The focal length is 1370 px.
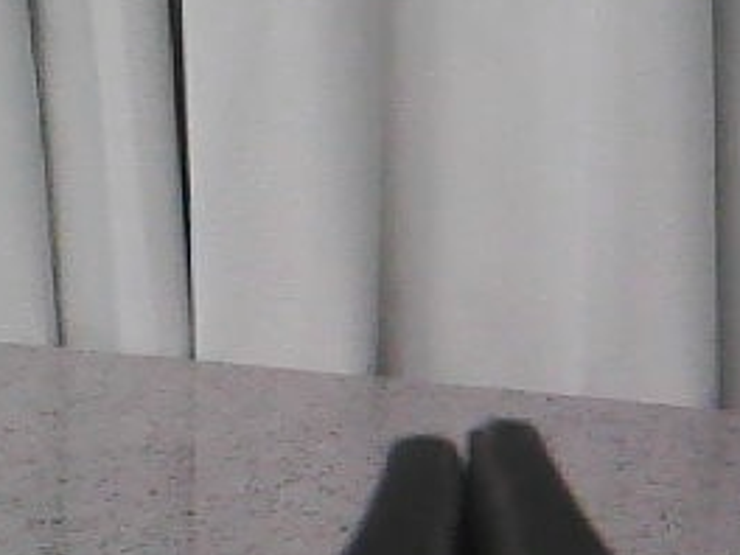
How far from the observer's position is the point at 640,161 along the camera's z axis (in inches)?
24.43

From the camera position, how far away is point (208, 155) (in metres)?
0.682

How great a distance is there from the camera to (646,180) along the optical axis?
62.2 centimetres

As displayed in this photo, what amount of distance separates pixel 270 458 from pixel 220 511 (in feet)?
0.169

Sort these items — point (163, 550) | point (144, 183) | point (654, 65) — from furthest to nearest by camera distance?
1. point (144, 183)
2. point (654, 65)
3. point (163, 550)

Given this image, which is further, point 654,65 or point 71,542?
point 654,65

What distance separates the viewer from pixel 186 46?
0.672 meters

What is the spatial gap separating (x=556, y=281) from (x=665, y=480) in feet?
0.425

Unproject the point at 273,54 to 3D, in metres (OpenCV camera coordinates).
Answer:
(-0.047, -0.108, 0.661)

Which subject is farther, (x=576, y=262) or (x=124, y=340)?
(x=124, y=340)

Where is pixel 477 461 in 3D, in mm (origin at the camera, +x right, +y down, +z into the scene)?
(8, 14, 107)

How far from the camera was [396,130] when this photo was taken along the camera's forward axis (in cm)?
68.4

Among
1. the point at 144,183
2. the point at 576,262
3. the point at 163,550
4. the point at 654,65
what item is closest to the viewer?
the point at 163,550

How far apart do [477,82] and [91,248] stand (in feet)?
0.729

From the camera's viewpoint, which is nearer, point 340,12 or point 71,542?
point 71,542

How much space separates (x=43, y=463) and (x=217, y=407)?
8.9 cm

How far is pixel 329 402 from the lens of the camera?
2.156ft

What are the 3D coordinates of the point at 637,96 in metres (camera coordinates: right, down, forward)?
(0.122, -0.082, 0.612)

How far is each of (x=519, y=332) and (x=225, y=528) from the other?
203 mm

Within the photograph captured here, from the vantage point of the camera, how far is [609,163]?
62.6cm

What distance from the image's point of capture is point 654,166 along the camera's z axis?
2.033ft

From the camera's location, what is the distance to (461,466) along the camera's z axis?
0.353 ft

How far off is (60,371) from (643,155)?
305mm
